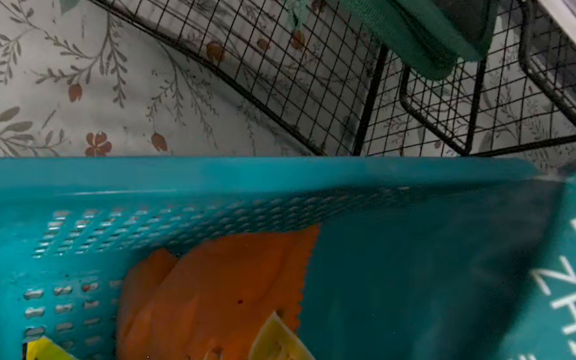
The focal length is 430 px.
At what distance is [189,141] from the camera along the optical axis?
275 millimetres

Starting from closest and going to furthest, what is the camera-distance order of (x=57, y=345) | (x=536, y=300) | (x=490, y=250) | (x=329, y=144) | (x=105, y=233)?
(x=536, y=300) → (x=490, y=250) → (x=105, y=233) → (x=57, y=345) → (x=329, y=144)

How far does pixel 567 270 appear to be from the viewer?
0.127 m

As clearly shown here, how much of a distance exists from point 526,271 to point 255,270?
0.086m

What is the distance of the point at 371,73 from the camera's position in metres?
0.389

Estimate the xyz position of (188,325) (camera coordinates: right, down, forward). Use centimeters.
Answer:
(-4.1, 5.6, 17.1)

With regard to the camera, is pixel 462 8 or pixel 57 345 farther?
pixel 462 8

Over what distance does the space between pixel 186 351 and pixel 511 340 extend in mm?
106

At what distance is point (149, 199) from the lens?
0.147 meters

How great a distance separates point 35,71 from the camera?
216 millimetres

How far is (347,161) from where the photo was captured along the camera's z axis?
207 millimetres

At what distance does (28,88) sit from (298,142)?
190mm

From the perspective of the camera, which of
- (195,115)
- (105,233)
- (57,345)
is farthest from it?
(195,115)

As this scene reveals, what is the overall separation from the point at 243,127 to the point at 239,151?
0.053ft

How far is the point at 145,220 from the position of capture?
0.174m

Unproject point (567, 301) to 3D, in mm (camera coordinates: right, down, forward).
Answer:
(65, 28, 125)

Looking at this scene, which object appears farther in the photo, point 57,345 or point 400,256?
point 57,345

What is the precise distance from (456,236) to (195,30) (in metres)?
0.203

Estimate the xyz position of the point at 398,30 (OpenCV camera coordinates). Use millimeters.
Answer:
(52, -70, 246)

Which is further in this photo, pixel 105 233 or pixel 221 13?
pixel 221 13

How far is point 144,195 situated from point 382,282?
8.2 centimetres

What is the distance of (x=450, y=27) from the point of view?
0.244m

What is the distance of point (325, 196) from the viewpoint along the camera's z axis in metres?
0.209
